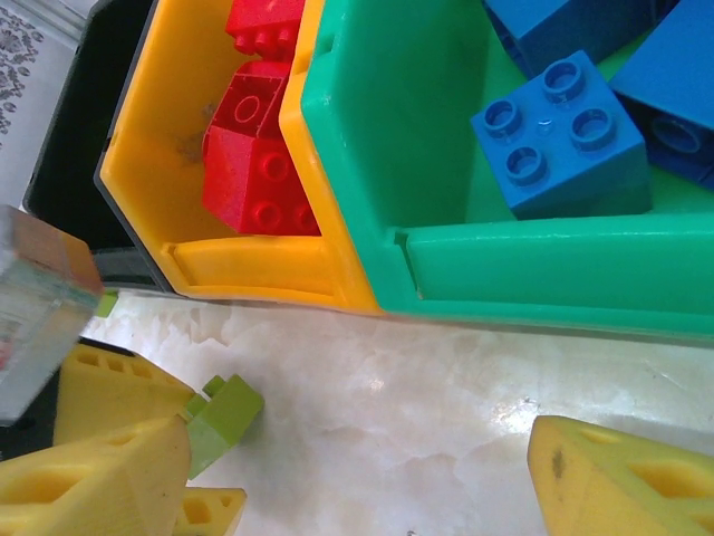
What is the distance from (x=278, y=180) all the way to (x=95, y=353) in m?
0.112

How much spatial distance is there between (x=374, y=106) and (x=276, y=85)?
0.088 m

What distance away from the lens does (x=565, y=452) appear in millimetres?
79

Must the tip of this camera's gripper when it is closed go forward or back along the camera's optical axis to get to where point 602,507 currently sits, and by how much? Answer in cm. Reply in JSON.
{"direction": "back", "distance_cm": 2.5}

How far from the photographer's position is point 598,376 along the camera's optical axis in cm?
12.3

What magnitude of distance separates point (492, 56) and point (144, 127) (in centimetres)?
14.9

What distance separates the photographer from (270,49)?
0.621 feet

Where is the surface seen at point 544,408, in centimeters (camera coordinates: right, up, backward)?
(5.5, -4.0, -12.9)

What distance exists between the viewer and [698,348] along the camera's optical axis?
11.1 centimetres

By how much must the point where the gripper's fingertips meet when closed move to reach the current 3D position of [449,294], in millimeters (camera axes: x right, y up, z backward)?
(24, 30, -25)

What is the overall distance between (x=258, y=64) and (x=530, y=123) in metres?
0.135

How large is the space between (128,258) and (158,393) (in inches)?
3.23

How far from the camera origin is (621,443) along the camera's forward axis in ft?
0.247

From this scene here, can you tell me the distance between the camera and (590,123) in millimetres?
101

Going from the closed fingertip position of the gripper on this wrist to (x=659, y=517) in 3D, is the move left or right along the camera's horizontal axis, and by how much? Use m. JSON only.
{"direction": "right", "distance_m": 0.039}

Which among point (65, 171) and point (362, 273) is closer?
point (362, 273)

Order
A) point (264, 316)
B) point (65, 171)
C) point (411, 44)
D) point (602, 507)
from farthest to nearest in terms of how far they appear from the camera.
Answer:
1. point (65, 171)
2. point (264, 316)
3. point (411, 44)
4. point (602, 507)

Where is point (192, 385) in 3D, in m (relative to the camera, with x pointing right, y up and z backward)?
(-0.090, -0.062, -0.239)

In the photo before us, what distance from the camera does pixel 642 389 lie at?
4.55 inches

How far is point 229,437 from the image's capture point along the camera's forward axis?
7.00 inches

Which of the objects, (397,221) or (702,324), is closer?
(702,324)

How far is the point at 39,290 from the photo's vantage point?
4.14 inches

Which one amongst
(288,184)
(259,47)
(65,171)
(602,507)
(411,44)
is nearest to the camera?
(602,507)

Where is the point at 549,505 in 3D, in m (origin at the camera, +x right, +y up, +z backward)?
(0.038, -0.046, -0.086)

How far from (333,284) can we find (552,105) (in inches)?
3.14

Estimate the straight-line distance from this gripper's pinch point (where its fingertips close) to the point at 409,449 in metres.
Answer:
0.066
